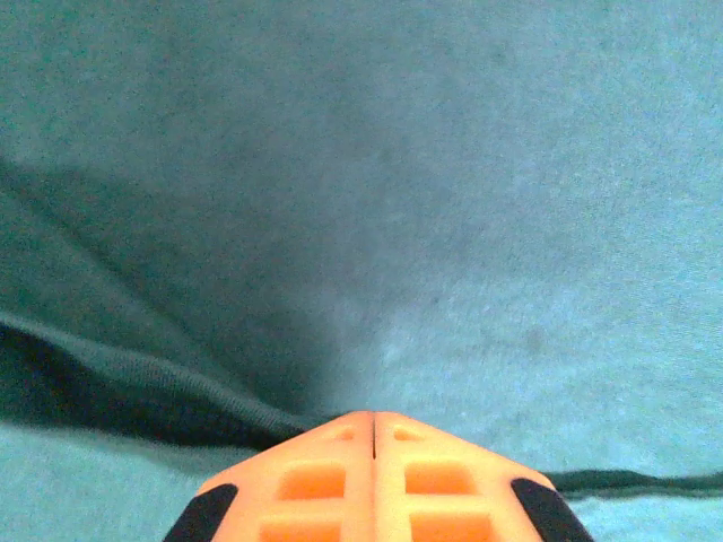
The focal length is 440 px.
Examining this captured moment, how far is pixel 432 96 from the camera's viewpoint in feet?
0.41

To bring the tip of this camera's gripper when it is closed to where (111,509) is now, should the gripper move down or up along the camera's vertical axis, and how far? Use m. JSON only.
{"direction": "down", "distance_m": 0.038}

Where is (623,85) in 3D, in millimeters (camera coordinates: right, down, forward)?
(77, -56, 131)

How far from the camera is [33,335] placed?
4.52 inches

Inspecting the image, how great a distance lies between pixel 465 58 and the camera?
0.408ft

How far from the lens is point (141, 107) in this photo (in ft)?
0.39

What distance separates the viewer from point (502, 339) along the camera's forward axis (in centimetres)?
14.3

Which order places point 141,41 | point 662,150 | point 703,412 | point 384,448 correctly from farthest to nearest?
1. point 703,412
2. point 662,150
3. point 141,41
4. point 384,448

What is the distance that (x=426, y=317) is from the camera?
0.14m

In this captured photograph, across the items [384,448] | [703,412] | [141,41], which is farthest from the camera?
[703,412]

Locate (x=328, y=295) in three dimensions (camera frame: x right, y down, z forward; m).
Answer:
(-0.011, 0.007, 0.134)

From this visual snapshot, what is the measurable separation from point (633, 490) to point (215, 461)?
0.14 metres

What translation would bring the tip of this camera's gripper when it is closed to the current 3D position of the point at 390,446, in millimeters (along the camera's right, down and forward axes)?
(2, -5, -20)

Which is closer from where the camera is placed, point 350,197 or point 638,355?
point 350,197

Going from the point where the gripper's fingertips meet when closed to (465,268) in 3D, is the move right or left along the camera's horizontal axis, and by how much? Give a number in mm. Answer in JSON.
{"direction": "right", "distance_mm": 29}

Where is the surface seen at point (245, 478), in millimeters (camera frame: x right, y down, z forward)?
(-18, 31, 66)

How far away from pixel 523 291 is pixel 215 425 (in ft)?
0.34

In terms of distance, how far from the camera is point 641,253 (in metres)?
0.14

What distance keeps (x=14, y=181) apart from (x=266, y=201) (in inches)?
2.65

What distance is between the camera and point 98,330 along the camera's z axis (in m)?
0.12

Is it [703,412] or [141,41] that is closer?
[141,41]

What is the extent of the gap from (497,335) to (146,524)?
0.12 meters

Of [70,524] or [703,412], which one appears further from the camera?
[703,412]

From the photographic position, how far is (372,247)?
0.13 m

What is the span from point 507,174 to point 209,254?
9.2 cm

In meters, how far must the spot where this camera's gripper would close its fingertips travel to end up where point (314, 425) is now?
0.05

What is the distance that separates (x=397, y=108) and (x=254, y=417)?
0.10 m
